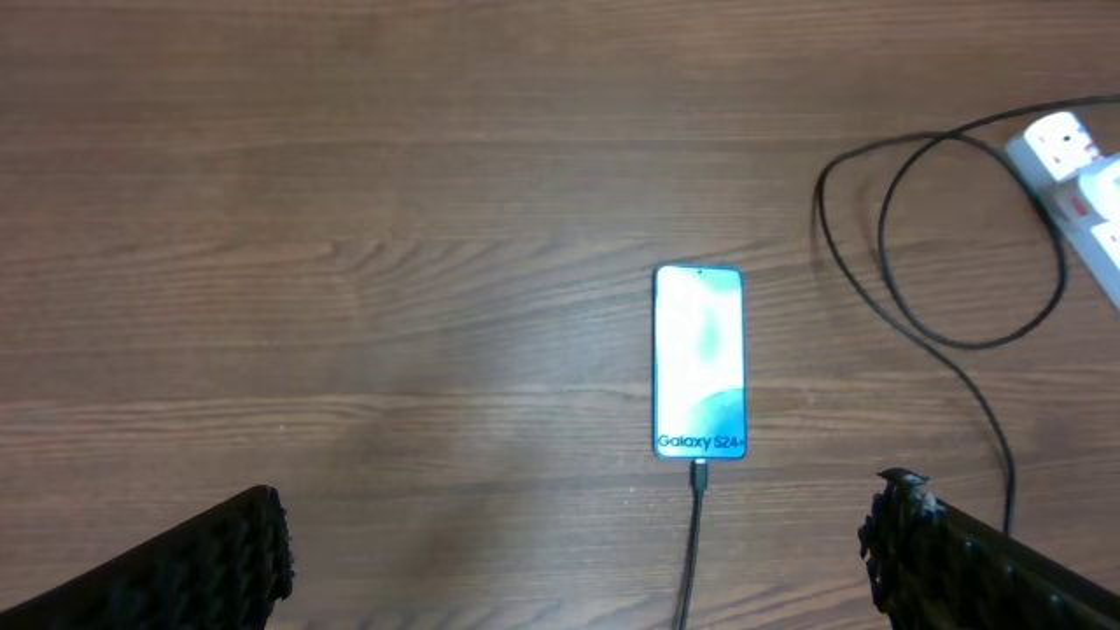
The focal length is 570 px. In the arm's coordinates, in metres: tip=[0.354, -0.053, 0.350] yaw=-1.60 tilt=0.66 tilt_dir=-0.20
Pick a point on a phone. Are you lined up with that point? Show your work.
Phone: at (697, 291)
Going straight down, the gripper lands at: (499, 446)
Offset right in the picture ≈ 0.157 m
Offset up in the picture ≈ 0.127 m
Picture right, in the arm's axes = (cos(yaw), sin(yaw)) = (cos(-1.60), sin(-1.60)) = (-0.029, -1.000)
Picture up, in the arm's axes = (-sin(yaw), cos(yaw)) = (1.000, -0.029)
Move = offset right · picture right + offset up · picture up = 0.157 · (-0.029, -1.000) + 0.127 · (1.000, -0.029) = (0.122, -0.161) m
New position = tip + move = (0.354, -0.053) + (0.122, -0.161) = (0.476, -0.214) m
Length of the move = √(0.122² + (-0.161)²) = 0.202 m
Lined up (within 0.02 m)? 0.202 ≥ 0.02, so no
